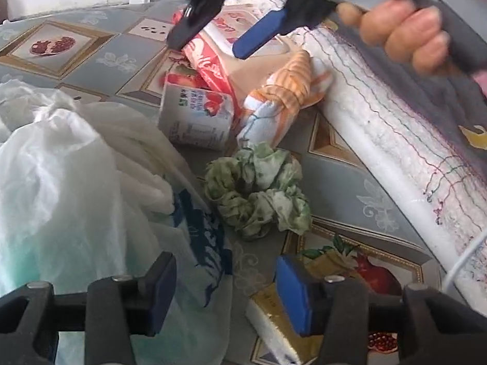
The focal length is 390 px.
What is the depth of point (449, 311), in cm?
7.8
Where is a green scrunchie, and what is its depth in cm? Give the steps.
Position in the image: (252, 188)
Edge pixels: (245, 147), (265, 234)
Apparent size = √((265 − 245)² + (234 − 147)²) = 89 px
True size ≈ 7.0 cm
Distance = focal length × true size / apparent size = 390 × 7.0 / 89 = 30.7 cm
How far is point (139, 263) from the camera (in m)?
0.171
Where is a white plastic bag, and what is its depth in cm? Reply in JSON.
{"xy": [28, 183], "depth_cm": 15.8}
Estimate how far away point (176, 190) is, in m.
0.261
